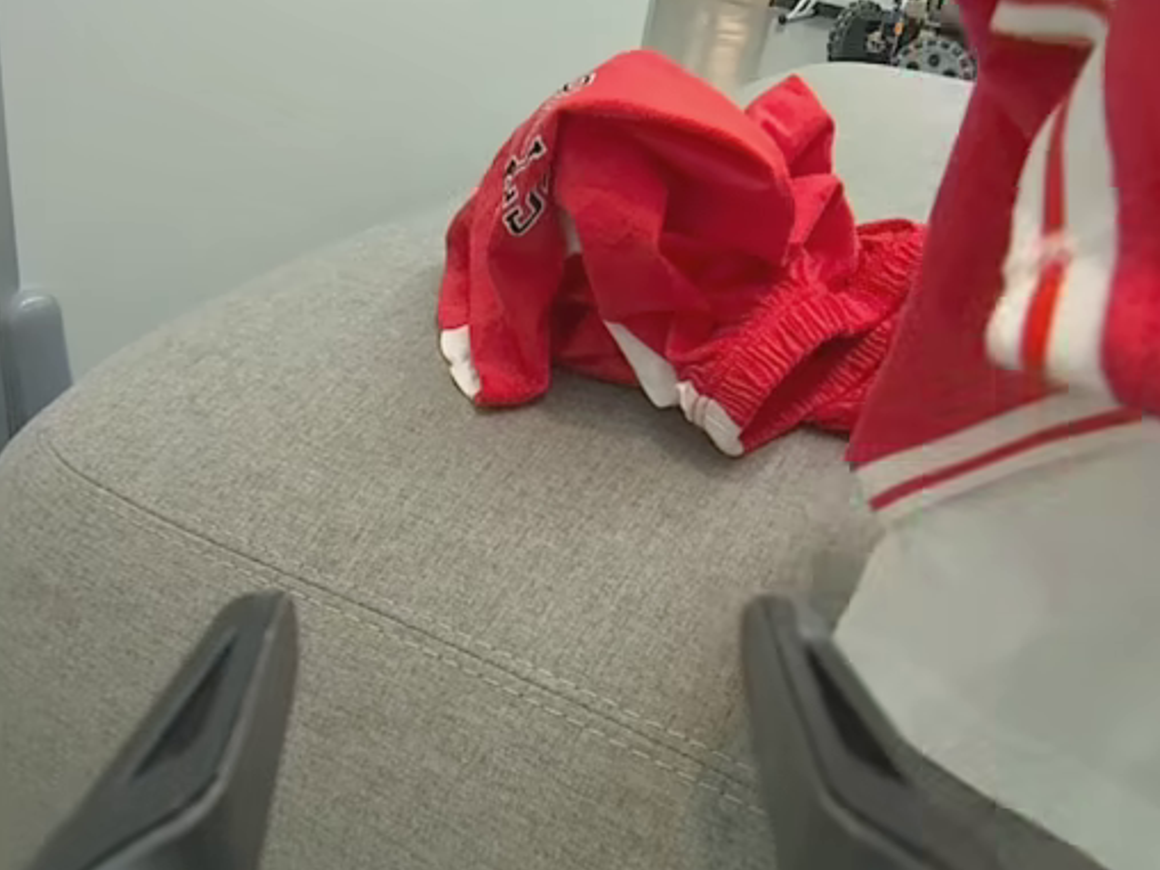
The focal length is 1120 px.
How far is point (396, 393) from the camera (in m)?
0.370
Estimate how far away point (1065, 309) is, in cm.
13.2
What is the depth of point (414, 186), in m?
1.007
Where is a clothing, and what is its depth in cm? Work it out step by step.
Position in the image: (702, 284)
Edges: (653, 398), (713, 86)
Size in pixels = sqrt((713 - 653)**2 + (398 - 86)**2) = 318 px
Real size ~ 9.2 cm
Distance = focal length * real size / size in pixels = 1120 * 9.2 / 318 = 32.4 cm
